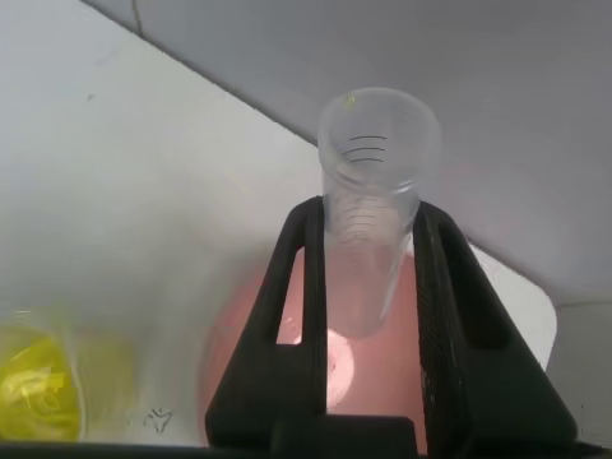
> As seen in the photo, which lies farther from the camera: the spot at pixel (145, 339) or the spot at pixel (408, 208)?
the spot at pixel (145, 339)
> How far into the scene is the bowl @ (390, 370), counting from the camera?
about 25.9 cm
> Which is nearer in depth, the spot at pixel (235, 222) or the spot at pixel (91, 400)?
the spot at pixel (91, 400)
